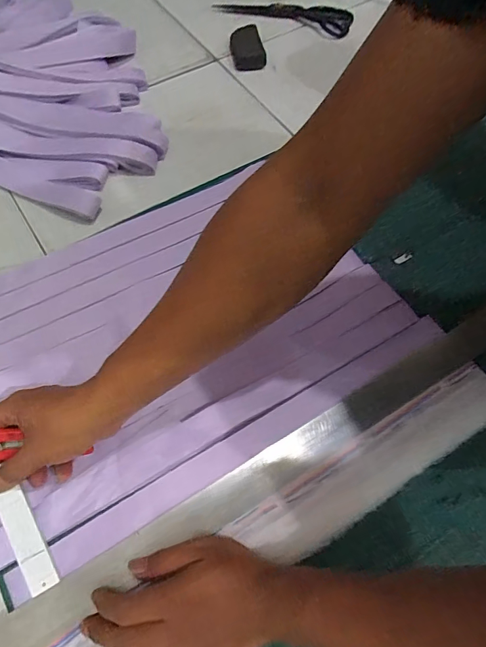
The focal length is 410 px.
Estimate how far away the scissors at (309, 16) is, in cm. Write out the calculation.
Edge pixels: (215, 4), (346, 35)
Real span parallel to the image plane ≈ 24.0 cm
Apparent span = √((346 - 215)² + (35 - 4)²) = 135 px
Distance = focal length × real span / apparent span = 410 × 24.0 / 135 = 72.9 cm
